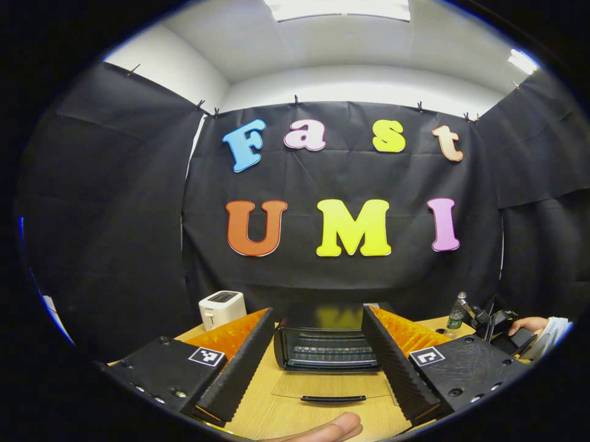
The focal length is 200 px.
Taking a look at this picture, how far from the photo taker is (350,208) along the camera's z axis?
88.5cm

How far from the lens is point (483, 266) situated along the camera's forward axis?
0.633 meters

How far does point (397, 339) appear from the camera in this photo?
3.15 inches

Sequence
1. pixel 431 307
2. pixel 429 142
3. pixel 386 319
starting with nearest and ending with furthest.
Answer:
pixel 386 319
pixel 431 307
pixel 429 142

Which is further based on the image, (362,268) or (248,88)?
(248,88)

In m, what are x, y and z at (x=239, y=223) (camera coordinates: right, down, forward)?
(-0.274, 0.011, 0.950)

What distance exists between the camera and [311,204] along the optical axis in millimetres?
919

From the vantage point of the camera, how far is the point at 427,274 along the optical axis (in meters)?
0.731

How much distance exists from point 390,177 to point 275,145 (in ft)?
2.081

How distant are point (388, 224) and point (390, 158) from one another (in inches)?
15.74

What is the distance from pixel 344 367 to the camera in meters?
0.377

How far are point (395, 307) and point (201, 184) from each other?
1.235 meters

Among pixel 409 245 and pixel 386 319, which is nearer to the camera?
pixel 386 319

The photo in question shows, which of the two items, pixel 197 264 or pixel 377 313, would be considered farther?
pixel 197 264

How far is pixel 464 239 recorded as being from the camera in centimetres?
71.4

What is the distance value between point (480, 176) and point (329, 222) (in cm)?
96.3

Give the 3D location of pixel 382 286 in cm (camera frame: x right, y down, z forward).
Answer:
(38.4, 33.4, 76.8)

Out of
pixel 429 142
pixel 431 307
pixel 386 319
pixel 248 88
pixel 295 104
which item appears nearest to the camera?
pixel 386 319

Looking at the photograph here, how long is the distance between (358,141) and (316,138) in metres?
0.226

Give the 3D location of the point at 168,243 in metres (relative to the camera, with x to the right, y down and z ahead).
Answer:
(-0.661, 0.123, 0.855)

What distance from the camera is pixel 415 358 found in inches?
2.07

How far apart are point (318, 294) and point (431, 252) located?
22.72 inches

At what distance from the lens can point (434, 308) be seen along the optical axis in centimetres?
69.1
